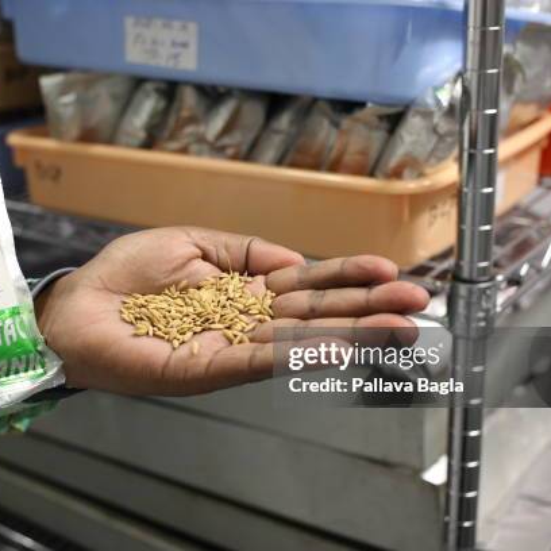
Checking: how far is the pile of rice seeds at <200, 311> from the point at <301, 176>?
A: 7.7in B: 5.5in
A
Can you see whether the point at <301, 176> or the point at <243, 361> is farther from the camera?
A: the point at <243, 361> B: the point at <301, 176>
B
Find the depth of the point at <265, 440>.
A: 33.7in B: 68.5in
A
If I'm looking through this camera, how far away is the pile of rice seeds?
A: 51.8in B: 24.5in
B
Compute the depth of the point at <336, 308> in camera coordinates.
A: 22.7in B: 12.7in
A
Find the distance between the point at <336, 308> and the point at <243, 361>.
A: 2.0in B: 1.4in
A
